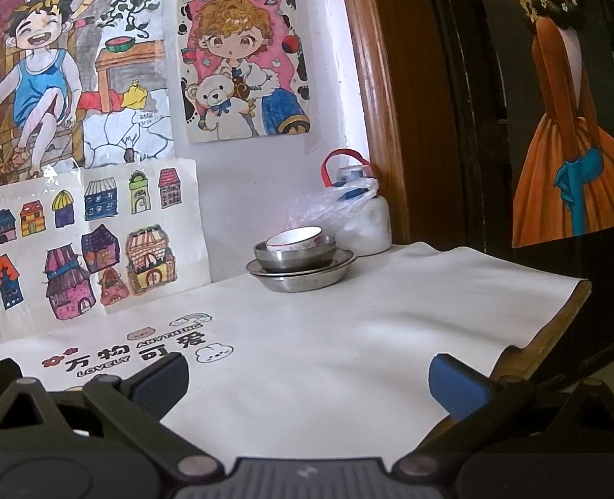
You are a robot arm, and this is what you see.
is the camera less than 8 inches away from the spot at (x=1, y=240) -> No.
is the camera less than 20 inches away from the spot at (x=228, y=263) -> No.
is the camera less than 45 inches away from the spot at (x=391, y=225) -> Yes.
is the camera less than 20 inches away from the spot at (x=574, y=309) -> Yes.
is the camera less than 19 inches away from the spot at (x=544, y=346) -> Yes.
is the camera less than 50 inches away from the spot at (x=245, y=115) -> Yes.
